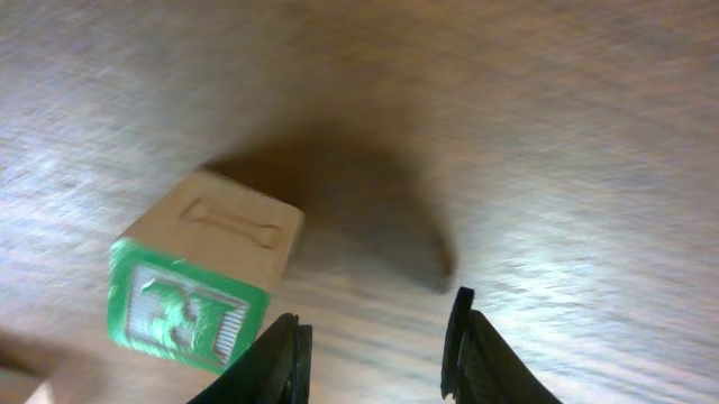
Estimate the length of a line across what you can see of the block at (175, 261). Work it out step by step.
True span ≈ 3.3 cm
Edges: (119, 238), (267, 300)
Apparent span = √((267 − 119)² + (300 − 238)²) = 160 px
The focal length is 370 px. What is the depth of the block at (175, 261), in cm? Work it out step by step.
Depth = focal length × true span ÷ apparent span = 370 × 3.3 ÷ 160 = 7.6 cm
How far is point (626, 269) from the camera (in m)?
0.10
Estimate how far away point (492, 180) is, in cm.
8.8
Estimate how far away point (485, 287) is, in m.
0.10
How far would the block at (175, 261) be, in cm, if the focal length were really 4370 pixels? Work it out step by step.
Depth = focal length × true span ÷ apparent span = 4370 × 3.3 ÷ 160 = 90.1 cm
